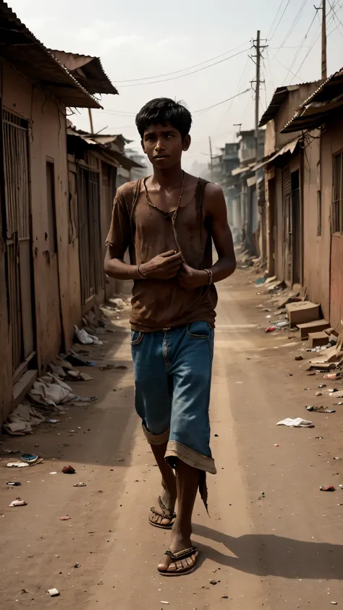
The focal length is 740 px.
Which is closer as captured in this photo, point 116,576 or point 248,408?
point 116,576

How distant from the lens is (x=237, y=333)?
12.4 m

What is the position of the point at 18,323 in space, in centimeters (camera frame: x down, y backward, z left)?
(19, -742, 154)

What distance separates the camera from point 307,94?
17.8 meters

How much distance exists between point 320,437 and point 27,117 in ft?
15.1

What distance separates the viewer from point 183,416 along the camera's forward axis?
3.51m

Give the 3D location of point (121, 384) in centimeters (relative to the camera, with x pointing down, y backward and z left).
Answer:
(91, -843, 57)

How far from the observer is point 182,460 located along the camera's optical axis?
3.47 metres

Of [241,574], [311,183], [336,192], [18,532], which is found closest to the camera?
[241,574]

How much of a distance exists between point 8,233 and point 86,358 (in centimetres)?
353

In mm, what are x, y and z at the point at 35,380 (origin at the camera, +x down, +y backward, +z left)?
(795, -7801, 1441)

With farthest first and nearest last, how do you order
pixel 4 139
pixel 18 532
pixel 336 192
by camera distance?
pixel 336 192, pixel 4 139, pixel 18 532

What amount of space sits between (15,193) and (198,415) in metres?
4.53

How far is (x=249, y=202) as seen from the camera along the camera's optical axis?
39.4 m

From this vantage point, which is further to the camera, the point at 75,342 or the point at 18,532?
the point at 75,342

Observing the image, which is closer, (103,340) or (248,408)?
(248,408)

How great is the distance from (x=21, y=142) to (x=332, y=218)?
4989 mm

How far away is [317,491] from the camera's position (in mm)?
4730

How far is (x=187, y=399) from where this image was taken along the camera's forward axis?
354cm

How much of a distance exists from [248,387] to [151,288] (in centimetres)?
468

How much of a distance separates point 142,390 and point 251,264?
85.5ft

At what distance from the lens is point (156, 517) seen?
13.7ft

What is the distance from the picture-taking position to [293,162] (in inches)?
629
